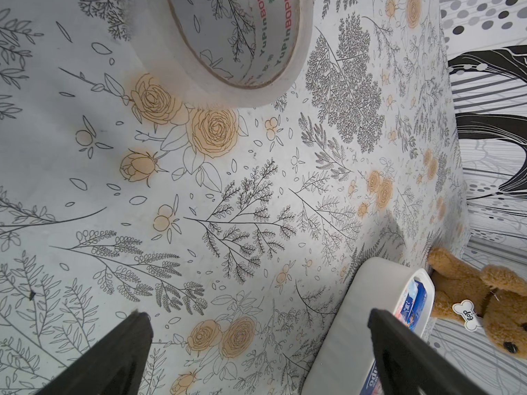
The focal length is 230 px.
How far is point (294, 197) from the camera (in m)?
0.230
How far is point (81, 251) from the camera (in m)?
0.135
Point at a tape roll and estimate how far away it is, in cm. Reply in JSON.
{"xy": [222, 35], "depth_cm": 15.5}
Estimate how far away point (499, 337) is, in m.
0.407
